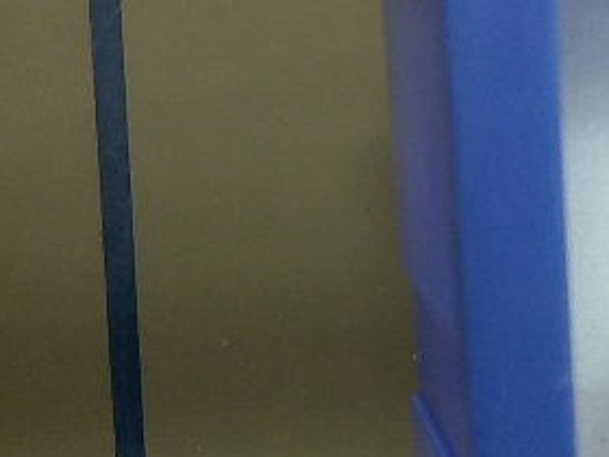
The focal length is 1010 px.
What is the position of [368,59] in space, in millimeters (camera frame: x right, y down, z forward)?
(22, -57, 340)

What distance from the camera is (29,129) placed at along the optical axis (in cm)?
35.1

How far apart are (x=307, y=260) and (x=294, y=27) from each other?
0.263 feet

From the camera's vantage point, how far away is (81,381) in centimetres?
36.8

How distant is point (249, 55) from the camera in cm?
34.2

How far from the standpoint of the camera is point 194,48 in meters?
0.343

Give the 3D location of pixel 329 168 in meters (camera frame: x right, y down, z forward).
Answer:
(0.009, -0.021, 0.348)

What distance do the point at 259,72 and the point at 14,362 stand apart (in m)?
0.132

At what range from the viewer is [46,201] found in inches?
14.01

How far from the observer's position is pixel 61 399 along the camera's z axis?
0.369 m

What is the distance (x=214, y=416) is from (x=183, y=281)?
5.0 centimetres

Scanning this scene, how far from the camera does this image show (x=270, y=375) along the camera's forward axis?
1.194 ft

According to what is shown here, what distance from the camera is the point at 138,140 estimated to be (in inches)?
13.79

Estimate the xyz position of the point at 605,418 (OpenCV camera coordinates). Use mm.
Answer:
(68, 43, 222)

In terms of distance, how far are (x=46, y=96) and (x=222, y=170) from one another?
0.062 meters

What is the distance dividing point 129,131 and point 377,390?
0.125 metres

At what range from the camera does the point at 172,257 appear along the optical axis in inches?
14.07
